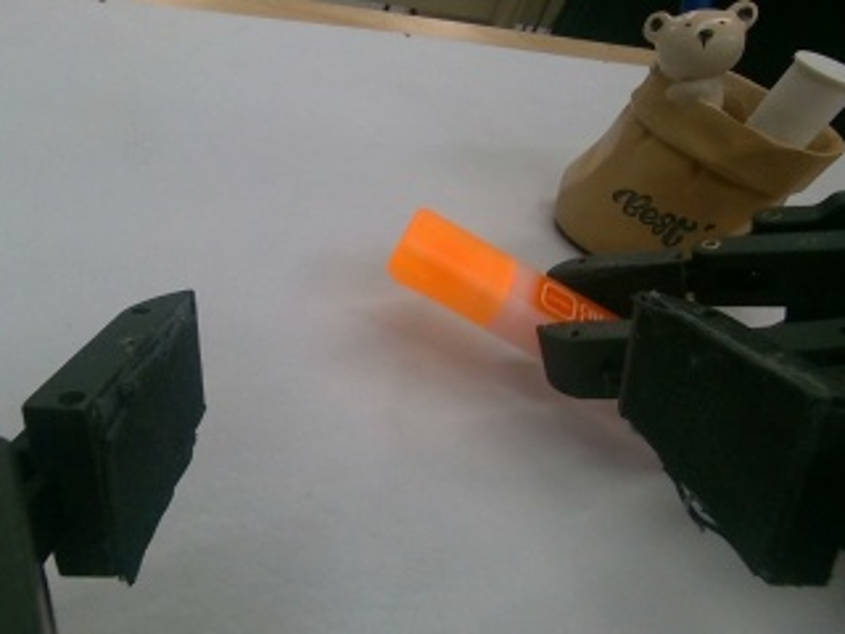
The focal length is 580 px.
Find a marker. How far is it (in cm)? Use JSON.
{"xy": [450, 265], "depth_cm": 17.3}
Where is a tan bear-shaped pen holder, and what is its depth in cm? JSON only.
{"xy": [666, 188], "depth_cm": 22.6}
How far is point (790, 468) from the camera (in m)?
0.062
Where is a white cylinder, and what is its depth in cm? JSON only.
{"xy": [817, 85], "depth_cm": 20.7}
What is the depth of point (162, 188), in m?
0.218
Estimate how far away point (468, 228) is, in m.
0.254
